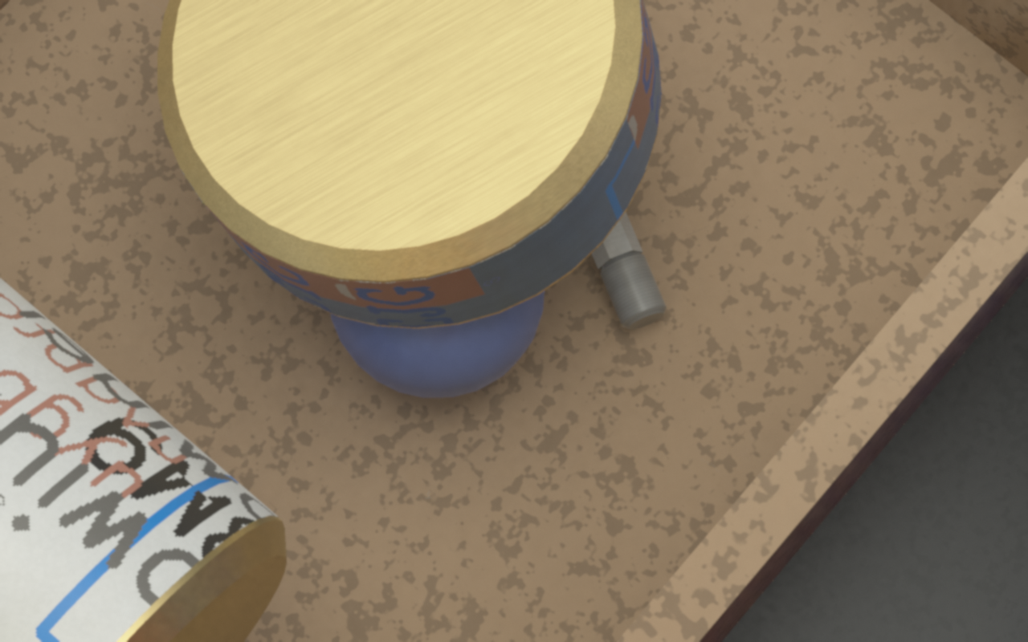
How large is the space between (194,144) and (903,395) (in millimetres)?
126

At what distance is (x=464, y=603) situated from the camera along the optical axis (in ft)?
1.638

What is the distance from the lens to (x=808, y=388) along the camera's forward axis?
20.07 inches

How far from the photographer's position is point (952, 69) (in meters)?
0.526

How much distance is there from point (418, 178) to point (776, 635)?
12.2 cm

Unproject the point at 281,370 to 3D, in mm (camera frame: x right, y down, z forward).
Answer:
(-45, 10, 511)

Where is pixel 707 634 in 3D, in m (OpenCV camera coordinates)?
(0.032, 0.051, 0.433)

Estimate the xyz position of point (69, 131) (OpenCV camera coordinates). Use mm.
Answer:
(-88, -38, 524)

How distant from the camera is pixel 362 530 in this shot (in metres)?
0.503

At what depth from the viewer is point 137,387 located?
51.0 centimetres

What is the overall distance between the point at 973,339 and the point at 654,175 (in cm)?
7.0

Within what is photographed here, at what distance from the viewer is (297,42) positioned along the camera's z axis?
1.486 ft

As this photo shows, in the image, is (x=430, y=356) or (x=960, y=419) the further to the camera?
(x=960, y=419)

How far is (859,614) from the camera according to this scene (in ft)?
1.652

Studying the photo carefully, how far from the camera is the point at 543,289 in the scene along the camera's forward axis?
1.521 ft

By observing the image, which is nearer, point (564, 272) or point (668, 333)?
point (564, 272)

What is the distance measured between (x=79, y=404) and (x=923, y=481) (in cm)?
17.9

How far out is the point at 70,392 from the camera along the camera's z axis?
0.408m

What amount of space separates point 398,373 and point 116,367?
0.062m

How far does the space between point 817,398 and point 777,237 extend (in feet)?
0.108
